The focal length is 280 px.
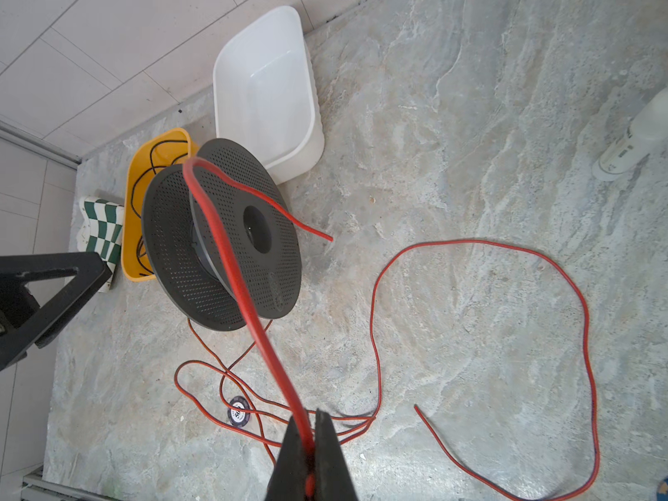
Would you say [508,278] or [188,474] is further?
[188,474]

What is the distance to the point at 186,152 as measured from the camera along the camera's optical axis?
0.528 m

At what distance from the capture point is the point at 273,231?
0.313 meters

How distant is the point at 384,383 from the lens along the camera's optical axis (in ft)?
1.105

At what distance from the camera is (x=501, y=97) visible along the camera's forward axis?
0.364 m

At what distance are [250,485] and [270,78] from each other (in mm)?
604

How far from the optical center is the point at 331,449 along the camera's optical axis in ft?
0.236

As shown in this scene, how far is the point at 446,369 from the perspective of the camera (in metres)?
0.318

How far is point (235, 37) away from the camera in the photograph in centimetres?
46.9

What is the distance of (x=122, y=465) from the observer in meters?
0.455

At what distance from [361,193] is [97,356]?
61.3 centimetres

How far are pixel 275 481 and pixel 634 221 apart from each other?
15.14 inches

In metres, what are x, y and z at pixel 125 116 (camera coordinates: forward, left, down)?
(0.647, 0.493, -0.294)

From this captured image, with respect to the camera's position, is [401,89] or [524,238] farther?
[401,89]

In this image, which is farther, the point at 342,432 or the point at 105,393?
the point at 105,393

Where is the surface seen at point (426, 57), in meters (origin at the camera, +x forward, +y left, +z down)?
(0.411, -0.123, -0.243)

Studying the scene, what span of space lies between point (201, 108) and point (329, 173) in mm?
341
